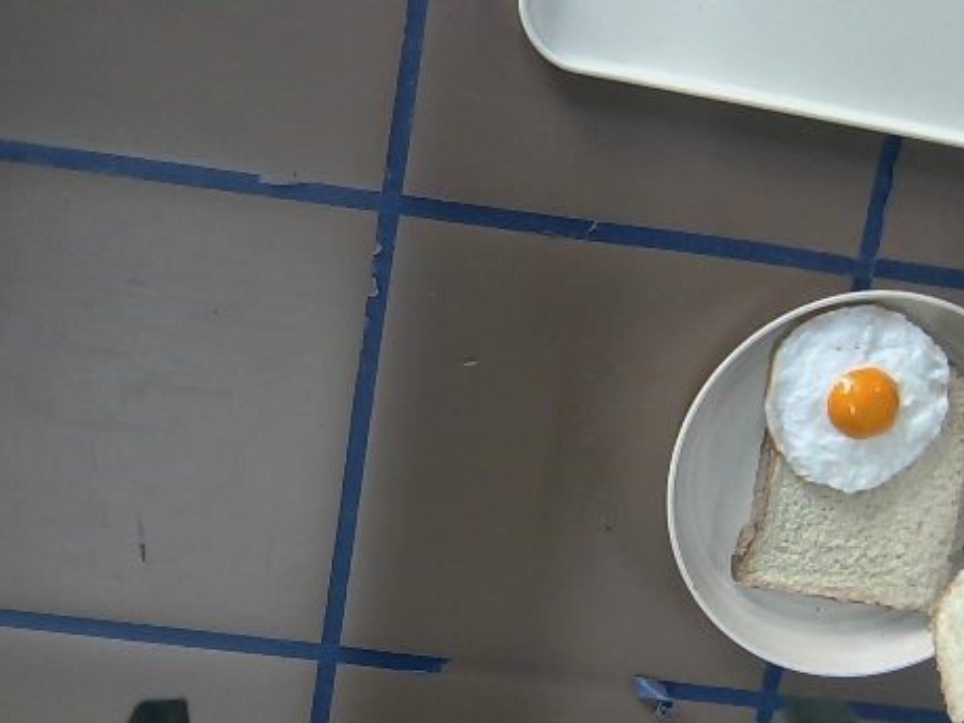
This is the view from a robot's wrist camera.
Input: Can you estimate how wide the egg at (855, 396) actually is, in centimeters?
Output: The egg at (855, 396): about 9cm.
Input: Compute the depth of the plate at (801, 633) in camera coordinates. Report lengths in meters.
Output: Roughly 0.51m.
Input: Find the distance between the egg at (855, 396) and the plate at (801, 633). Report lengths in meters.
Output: Around 0.13m, point to point.
